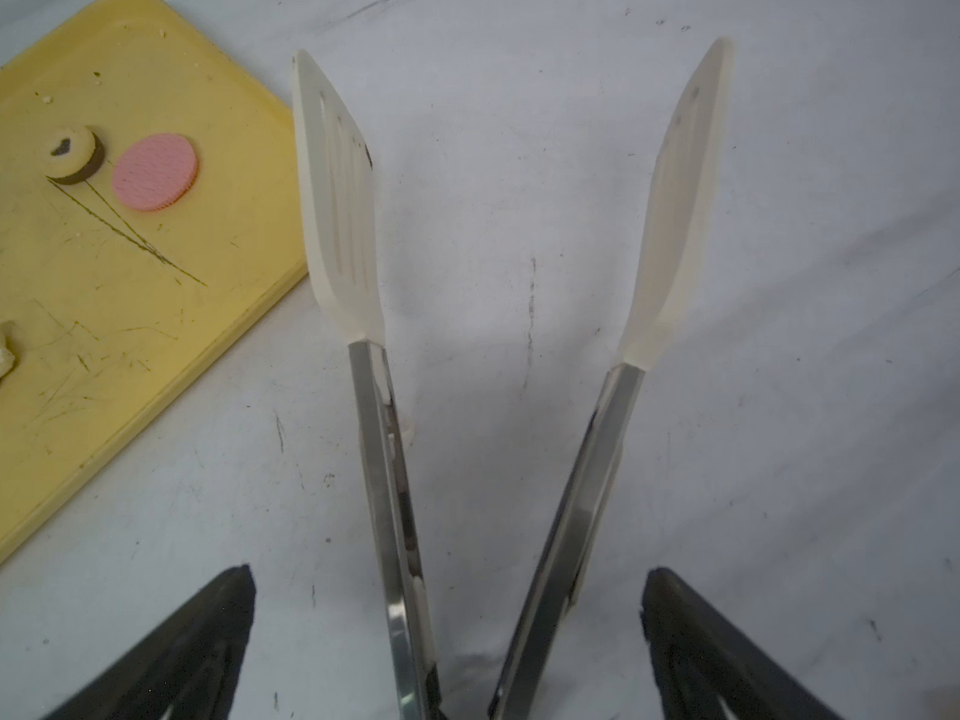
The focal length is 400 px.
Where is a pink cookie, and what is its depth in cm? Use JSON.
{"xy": [156, 168], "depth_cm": 20.5}
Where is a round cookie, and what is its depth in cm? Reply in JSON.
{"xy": [72, 153], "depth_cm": 20.7}
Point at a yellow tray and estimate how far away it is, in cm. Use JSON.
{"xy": [120, 296], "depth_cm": 18.7}
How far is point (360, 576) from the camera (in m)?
0.145
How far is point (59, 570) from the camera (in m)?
0.152
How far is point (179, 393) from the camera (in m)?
0.171
